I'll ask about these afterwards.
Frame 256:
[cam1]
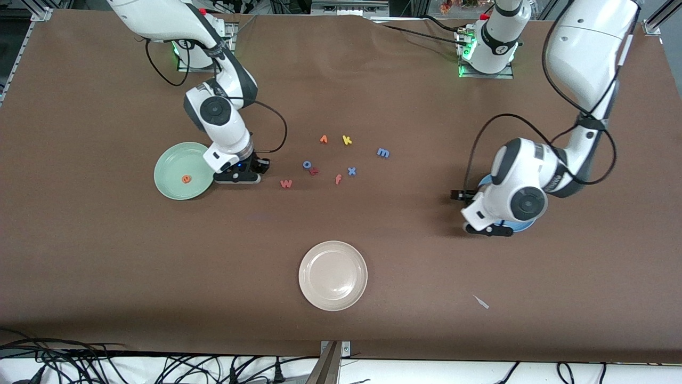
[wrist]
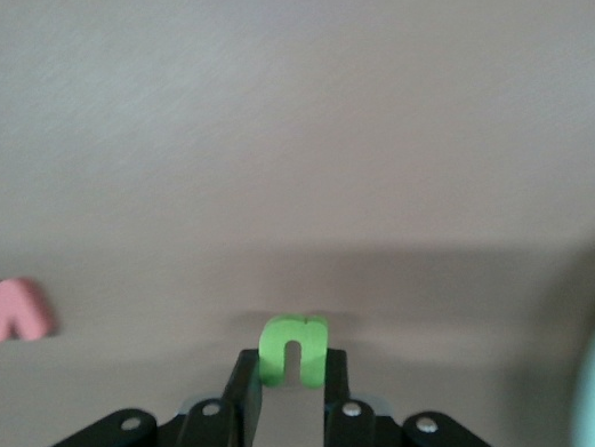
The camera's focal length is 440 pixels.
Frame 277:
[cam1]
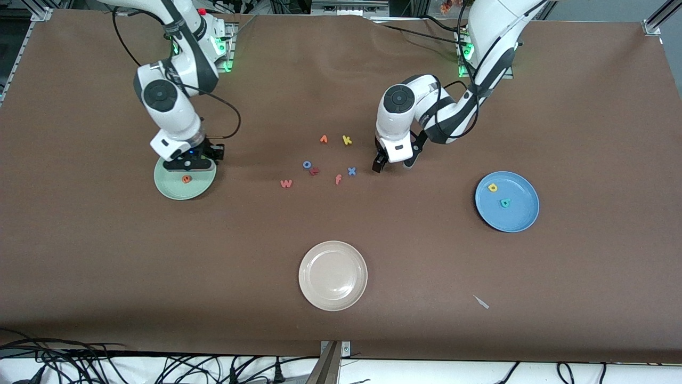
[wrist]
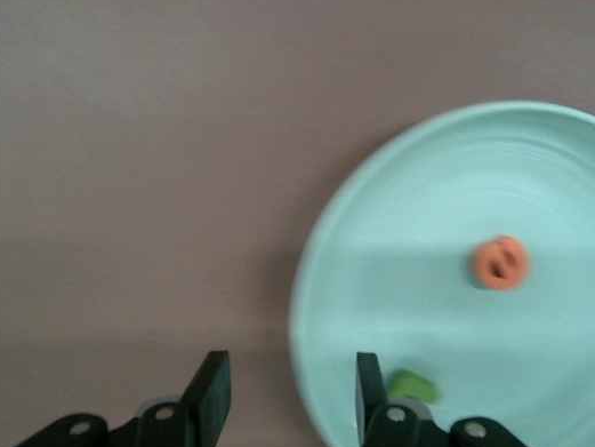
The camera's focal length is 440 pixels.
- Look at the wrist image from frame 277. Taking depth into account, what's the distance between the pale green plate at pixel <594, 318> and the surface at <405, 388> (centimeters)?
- 10.4 centimetres
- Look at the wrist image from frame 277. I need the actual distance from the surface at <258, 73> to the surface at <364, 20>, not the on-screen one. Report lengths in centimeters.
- 5.6 centimetres
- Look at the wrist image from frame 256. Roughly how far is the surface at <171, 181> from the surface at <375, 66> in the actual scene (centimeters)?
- 9.2 centimetres
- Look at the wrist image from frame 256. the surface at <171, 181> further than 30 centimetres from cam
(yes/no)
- no
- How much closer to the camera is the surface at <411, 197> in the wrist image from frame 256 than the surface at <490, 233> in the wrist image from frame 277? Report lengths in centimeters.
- 3.6 centimetres
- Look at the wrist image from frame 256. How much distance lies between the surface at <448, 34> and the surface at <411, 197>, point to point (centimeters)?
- 6.5 centimetres
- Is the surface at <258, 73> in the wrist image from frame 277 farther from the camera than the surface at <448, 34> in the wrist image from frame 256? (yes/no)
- yes
